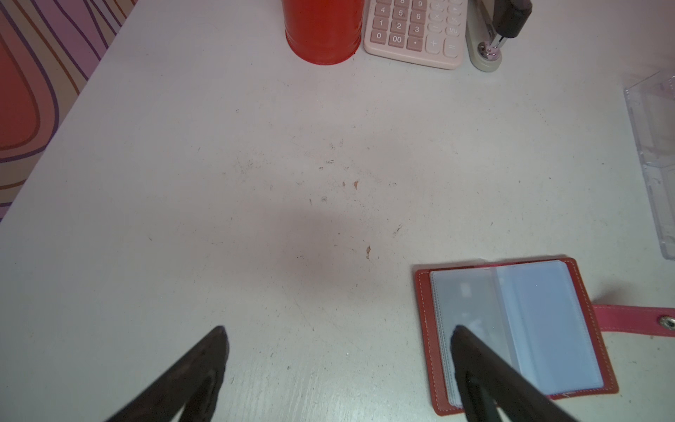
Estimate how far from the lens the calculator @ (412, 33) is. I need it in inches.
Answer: About 10.8 inches
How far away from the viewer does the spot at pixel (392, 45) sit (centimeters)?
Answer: About 27.2 centimeters
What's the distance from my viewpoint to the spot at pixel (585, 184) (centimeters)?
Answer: About 25.3 centimeters
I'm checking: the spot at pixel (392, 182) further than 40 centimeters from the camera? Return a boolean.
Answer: False
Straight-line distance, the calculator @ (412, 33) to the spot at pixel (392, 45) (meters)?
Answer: About 0.029 meters
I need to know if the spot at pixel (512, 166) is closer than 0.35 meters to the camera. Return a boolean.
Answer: True
